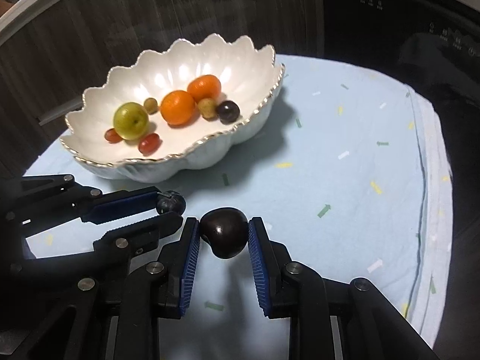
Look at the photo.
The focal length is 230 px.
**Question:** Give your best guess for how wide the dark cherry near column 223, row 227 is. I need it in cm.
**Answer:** It's about 2.5 cm across.

